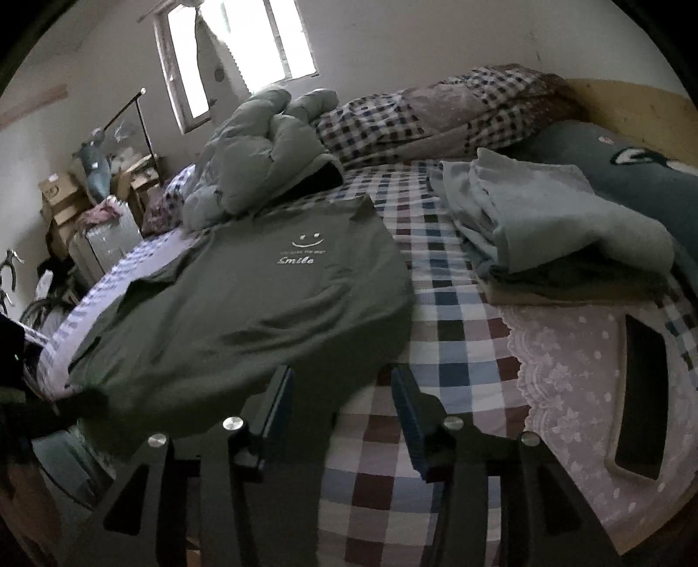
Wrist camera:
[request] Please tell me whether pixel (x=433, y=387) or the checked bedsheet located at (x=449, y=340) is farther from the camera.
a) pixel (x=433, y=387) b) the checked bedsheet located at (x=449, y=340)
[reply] b
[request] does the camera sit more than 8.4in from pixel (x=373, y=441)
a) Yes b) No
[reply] b
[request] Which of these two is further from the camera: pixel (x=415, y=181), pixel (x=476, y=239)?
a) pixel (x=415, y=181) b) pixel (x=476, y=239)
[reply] a
